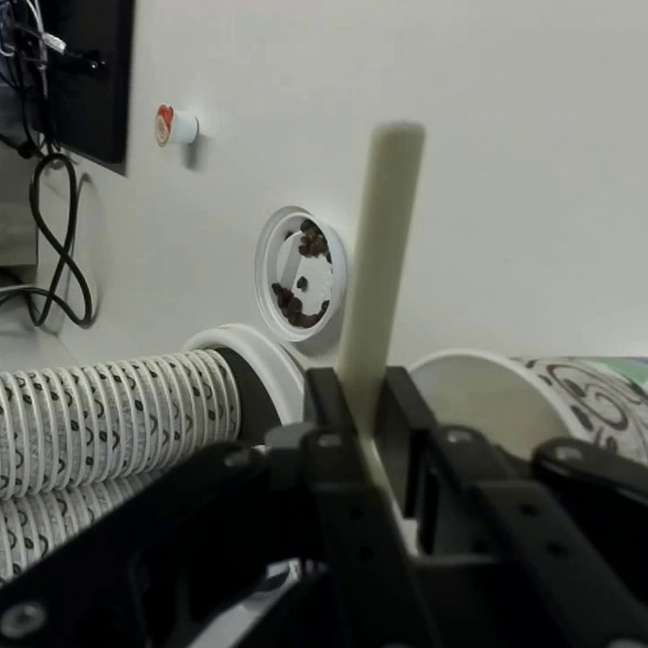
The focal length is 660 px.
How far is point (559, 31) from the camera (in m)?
0.29
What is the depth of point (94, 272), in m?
0.90
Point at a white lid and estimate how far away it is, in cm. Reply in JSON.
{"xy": [302, 262], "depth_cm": 47.8}
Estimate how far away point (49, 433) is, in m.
0.46
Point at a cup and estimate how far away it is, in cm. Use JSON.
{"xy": [634, 406], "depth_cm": 21.2}
